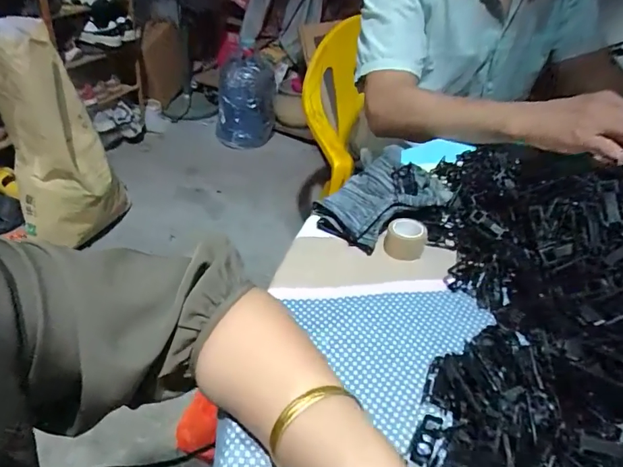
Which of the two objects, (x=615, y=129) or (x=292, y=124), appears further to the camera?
(x=292, y=124)

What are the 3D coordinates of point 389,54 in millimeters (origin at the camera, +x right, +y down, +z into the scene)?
(133, -310, 767)

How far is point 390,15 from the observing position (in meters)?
0.797

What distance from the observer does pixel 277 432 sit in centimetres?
23.3

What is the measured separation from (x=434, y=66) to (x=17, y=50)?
1.101m

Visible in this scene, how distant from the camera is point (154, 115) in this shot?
242.1 centimetres

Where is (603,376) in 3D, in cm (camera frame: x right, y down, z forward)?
(18.7, 9.2, 29.8)

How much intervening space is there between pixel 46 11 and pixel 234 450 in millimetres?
1989

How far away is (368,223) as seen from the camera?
17.49 inches

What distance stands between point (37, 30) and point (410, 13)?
4.054 feet

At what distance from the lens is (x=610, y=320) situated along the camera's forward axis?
326 mm

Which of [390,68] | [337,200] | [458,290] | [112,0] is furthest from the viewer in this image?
[112,0]

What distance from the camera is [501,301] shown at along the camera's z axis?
1.291 ft

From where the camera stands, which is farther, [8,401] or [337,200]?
[337,200]

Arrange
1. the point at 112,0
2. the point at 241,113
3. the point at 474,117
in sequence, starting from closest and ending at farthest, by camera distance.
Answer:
the point at 474,117 → the point at 112,0 → the point at 241,113

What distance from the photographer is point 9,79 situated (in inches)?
49.11

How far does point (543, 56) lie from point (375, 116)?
44.2 centimetres

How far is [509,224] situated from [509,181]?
4.8 centimetres

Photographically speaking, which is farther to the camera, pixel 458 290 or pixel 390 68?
pixel 390 68

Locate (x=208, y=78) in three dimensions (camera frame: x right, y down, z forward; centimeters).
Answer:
(-66.4, -99.3, 274.4)

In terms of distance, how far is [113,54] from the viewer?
2146 mm

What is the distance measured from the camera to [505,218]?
42.8cm

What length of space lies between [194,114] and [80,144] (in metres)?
1.325
